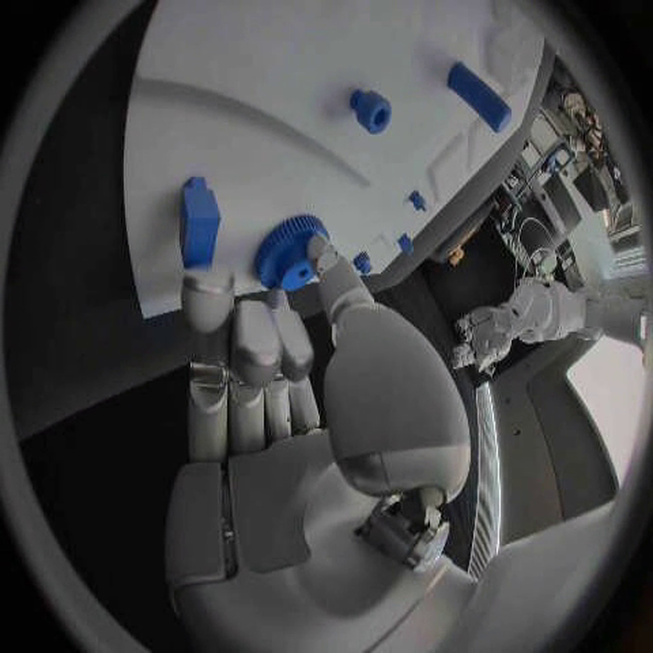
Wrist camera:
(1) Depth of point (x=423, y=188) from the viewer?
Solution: Approximately 0.173 meters.
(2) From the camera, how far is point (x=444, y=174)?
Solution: Estimated at 0.155 meters.
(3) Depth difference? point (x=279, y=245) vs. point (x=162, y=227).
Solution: About 0.056 meters further away.
